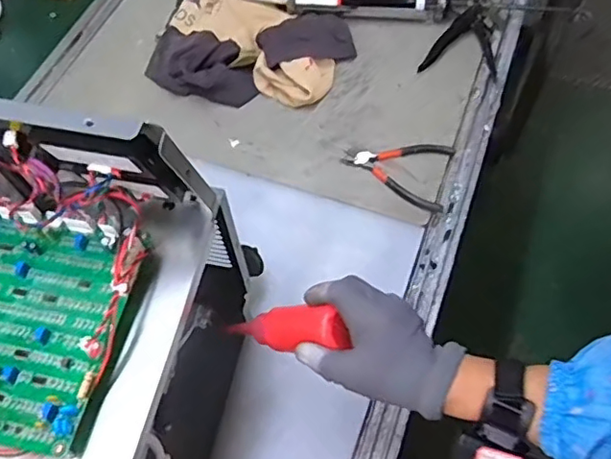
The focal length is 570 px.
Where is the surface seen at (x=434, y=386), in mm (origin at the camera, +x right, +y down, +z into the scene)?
(103, 125, 453)

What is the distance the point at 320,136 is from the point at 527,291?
1011 mm

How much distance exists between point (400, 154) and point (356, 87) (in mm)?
139

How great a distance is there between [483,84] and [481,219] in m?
0.802

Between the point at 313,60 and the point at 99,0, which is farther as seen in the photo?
the point at 99,0

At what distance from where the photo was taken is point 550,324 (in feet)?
5.057

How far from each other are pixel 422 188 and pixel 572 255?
988mm

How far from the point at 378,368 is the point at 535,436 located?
128 millimetres

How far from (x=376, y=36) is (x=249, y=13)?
0.659ft

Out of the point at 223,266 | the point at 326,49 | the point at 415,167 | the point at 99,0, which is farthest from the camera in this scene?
the point at 99,0

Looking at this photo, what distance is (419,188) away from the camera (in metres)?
0.763

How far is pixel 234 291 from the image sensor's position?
2.017 ft

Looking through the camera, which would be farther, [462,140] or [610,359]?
[462,140]

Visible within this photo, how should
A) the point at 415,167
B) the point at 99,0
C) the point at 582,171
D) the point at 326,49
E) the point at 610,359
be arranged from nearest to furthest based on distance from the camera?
1. the point at 610,359
2. the point at 415,167
3. the point at 326,49
4. the point at 99,0
5. the point at 582,171

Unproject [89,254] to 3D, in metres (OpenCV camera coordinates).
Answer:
(-0.158, 0.019, 0.418)

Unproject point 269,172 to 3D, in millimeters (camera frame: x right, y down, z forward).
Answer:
(-49, -78, 775)

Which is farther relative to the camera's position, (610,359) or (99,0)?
(99,0)

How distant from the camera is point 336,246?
71.8cm

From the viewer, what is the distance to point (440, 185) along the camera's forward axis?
765 millimetres

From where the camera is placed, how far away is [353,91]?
85.0 cm

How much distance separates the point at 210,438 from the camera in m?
0.601

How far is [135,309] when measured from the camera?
0.426 meters

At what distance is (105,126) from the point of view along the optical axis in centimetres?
32.7
